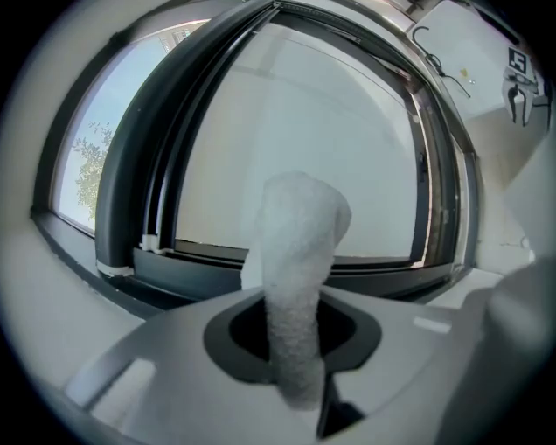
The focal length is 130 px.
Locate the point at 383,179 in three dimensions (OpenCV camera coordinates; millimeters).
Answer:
(263, -106, 268)

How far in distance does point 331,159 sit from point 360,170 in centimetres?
7.8

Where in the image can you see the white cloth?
[300,248]

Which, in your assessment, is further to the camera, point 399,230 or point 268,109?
point 399,230

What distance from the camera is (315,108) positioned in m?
0.22

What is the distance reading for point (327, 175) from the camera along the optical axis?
0.751ft

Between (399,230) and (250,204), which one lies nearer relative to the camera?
(250,204)

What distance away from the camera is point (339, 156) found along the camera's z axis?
0.762 ft

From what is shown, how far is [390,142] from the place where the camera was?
0.910ft

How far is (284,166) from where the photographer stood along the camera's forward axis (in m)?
0.21

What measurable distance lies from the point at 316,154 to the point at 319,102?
13.9 cm

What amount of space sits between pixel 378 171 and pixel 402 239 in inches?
8.85

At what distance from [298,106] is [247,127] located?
0.389 feet

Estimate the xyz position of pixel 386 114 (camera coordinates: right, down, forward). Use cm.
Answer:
(35.2, -34.9, 27.8)

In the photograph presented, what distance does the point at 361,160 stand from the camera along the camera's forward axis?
0.25m

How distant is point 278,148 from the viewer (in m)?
0.21

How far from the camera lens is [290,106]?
8.22 inches
